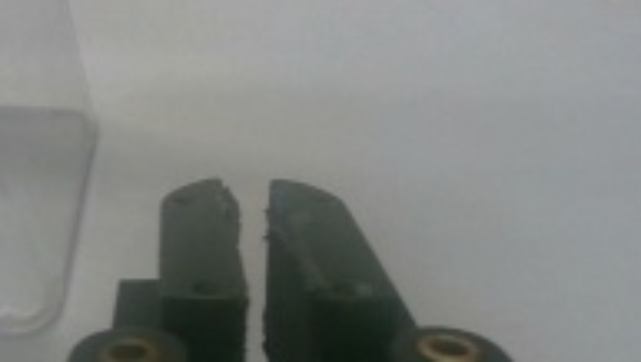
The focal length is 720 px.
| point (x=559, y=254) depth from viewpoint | 0.165 metres |
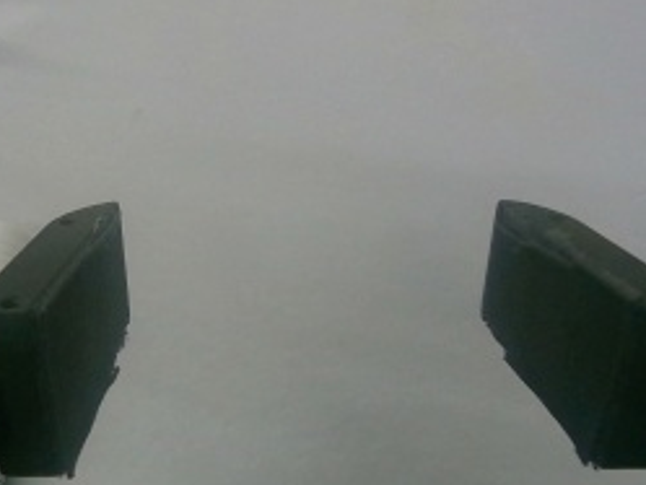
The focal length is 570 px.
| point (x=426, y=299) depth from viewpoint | 0.160 metres |
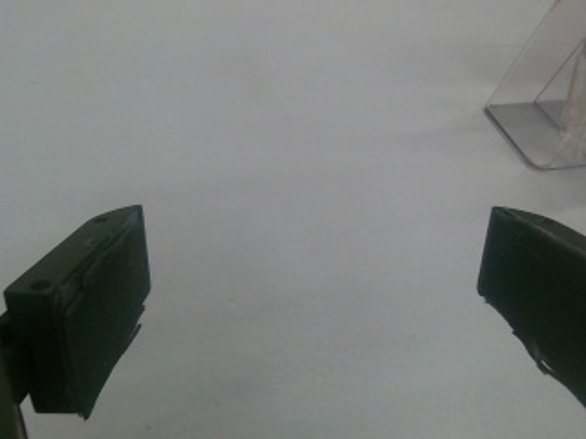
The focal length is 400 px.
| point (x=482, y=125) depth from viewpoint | 0.253 metres |
